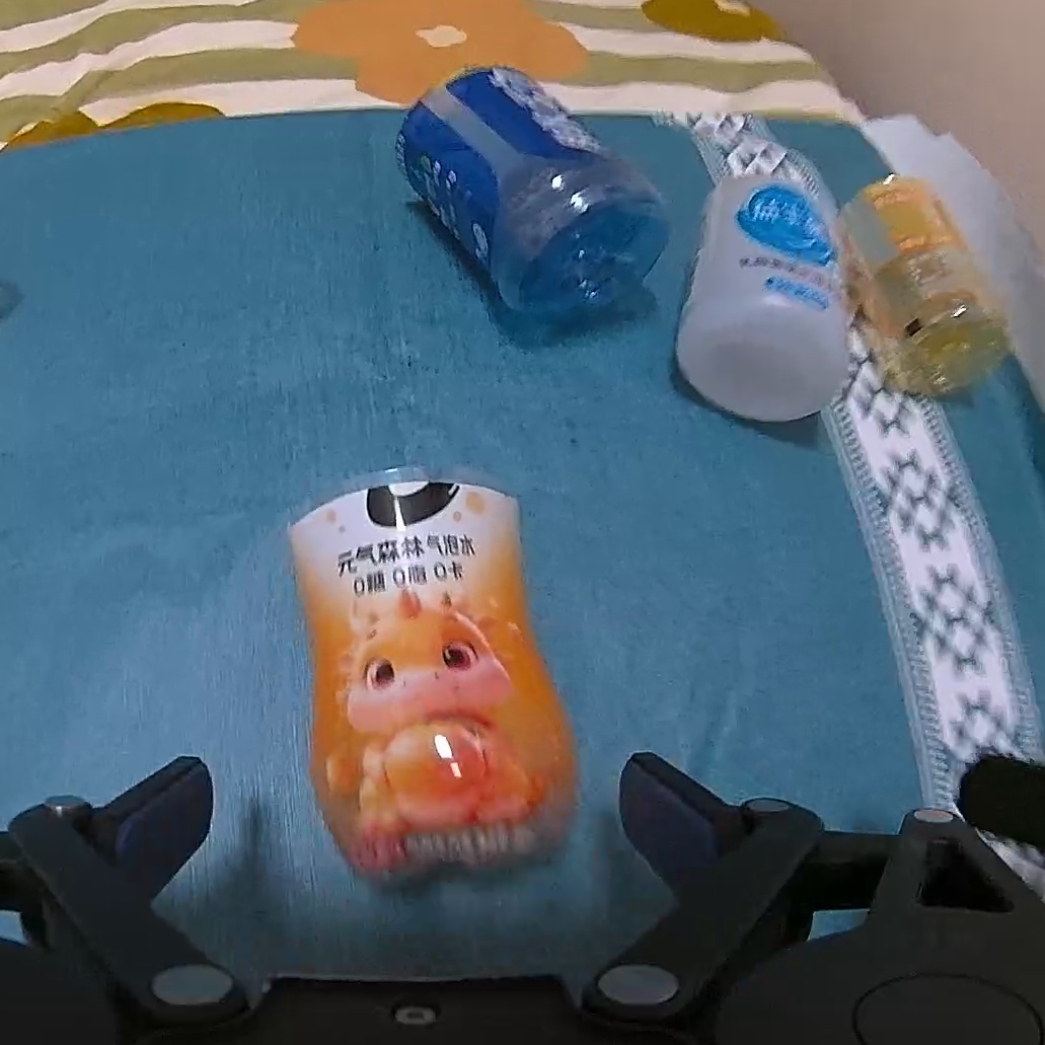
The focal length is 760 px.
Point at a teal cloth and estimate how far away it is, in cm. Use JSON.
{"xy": [176, 422], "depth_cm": 23.5}
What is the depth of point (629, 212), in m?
0.214
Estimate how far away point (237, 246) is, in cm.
26.3
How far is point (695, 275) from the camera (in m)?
0.225
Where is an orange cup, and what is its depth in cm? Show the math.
Pixel: (435, 685)
Opposite edges: (392, 483), (462, 868)
Apparent size = sqrt((462 - 392)**2 + (868 - 483)**2) = 391 px
True size ~ 8.3 cm
Depth = focal length * true size / apparent size = 760 * 8.3 / 391 = 16.1 cm
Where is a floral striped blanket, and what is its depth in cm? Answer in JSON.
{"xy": [226, 15], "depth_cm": 61.0}
